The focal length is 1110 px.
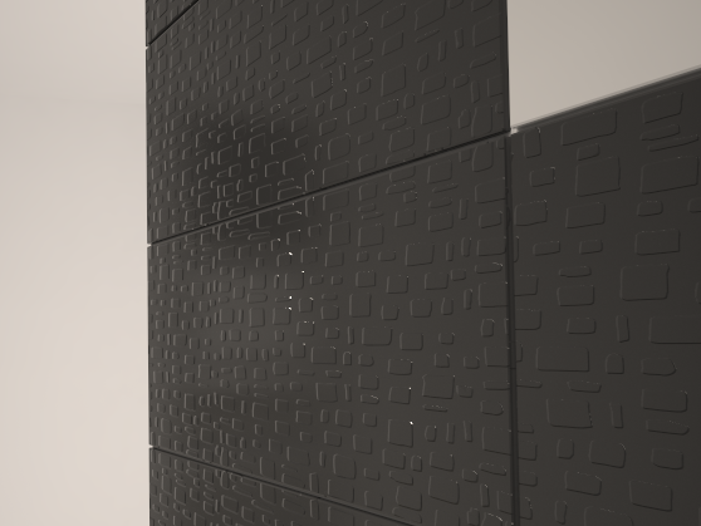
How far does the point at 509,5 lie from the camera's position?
0.75m

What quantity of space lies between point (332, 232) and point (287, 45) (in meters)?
0.22

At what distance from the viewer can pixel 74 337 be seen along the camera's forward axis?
18.4ft

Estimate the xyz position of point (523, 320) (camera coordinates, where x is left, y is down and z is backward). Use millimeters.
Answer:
(-112, 38, -728)

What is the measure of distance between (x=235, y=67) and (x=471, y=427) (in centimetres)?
60

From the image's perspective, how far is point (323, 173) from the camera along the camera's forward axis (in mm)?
1014

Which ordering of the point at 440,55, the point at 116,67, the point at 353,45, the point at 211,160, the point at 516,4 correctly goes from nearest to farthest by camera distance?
the point at 516,4, the point at 440,55, the point at 353,45, the point at 211,160, the point at 116,67

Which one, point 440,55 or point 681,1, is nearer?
point 681,1

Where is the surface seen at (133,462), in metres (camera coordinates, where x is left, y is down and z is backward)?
(1.12, 1.04, -5.71)

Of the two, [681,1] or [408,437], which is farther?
[408,437]

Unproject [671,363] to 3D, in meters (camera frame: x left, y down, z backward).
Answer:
(-0.17, 0.05, -0.60)

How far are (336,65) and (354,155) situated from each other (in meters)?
0.09

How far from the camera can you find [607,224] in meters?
0.65

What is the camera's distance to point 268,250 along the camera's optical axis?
1.13 meters

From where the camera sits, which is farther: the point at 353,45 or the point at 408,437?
the point at 353,45

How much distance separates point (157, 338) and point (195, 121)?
32cm

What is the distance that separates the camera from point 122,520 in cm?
566

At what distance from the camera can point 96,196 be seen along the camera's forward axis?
5.72 m

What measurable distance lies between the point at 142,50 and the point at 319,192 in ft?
12.9

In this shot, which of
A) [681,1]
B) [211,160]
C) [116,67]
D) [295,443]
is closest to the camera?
[681,1]

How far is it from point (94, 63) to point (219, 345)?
397cm

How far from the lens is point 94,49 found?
475 cm

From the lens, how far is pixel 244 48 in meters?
1.20
